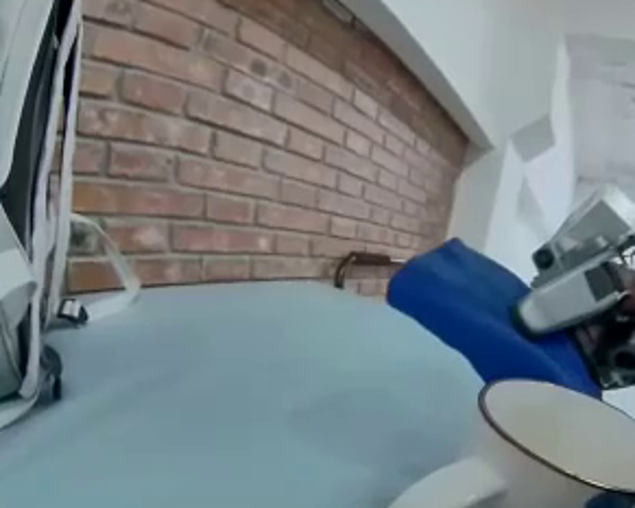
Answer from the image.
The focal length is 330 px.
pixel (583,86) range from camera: 276 centimeters.
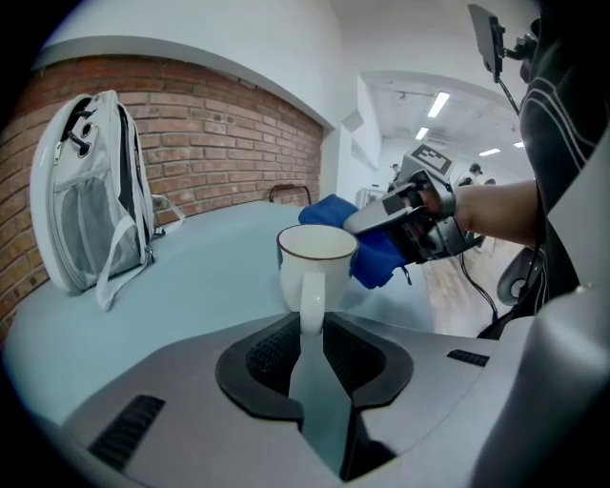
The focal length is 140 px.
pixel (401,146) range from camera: 431 centimeters.
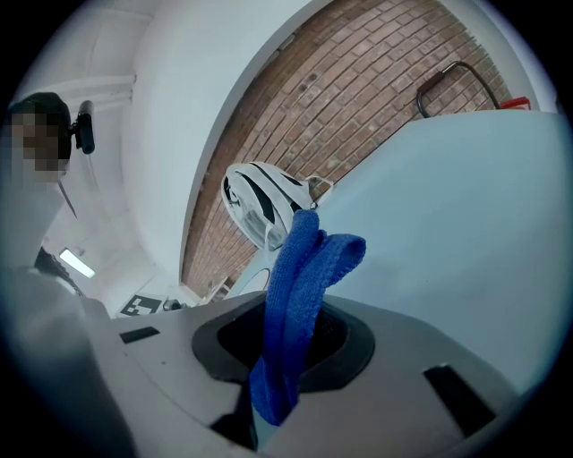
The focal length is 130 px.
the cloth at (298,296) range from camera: 8 centimeters.
